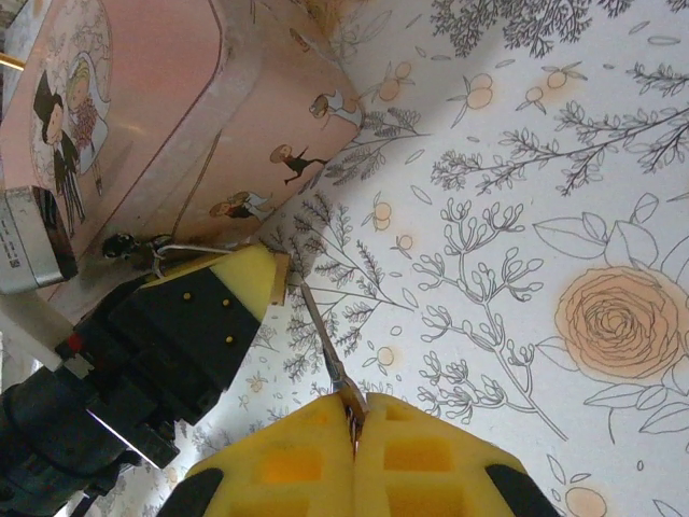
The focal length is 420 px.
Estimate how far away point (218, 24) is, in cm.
15.2
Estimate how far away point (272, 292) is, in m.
0.24
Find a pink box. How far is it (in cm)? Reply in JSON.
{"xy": [162, 119], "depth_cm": 17.2}
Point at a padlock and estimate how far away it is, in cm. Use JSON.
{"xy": [278, 279], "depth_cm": 23.5}
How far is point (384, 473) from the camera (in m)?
0.06
